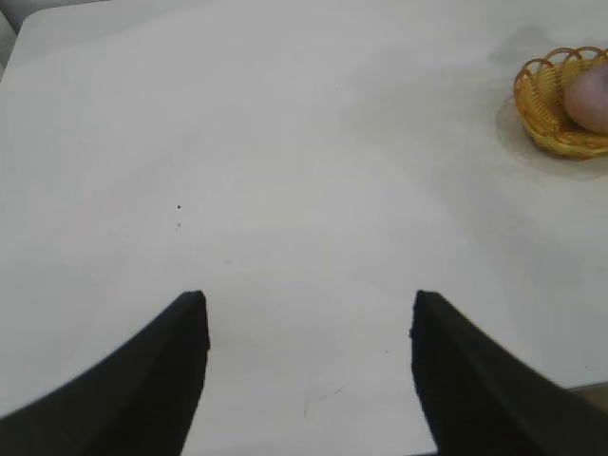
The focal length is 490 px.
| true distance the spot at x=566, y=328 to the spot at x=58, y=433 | 368 mm |
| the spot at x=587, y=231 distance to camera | 403 mm |
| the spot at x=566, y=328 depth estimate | 357 mm |
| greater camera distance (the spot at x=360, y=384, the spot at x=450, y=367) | The spot at x=360, y=384 |
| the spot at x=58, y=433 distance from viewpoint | 65 mm |
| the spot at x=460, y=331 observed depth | 98 mm |
